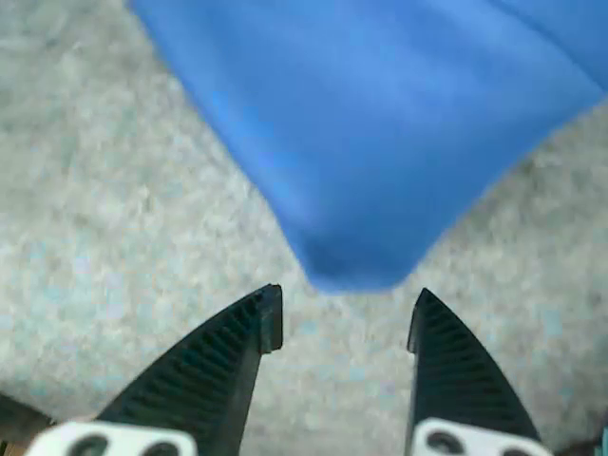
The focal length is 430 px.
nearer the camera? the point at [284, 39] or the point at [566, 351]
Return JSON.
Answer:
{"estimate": "point at [284, 39]"}
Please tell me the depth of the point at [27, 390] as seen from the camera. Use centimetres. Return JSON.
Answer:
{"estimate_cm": 21.5}
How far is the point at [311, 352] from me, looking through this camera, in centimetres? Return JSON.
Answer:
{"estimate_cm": 18.3}
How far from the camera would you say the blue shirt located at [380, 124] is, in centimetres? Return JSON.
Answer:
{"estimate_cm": 12.5}
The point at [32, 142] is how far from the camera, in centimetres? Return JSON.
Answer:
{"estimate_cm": 13.9}
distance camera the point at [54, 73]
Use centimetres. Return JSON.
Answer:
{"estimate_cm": 12.6}
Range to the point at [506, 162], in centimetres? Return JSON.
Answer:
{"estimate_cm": 12.9}
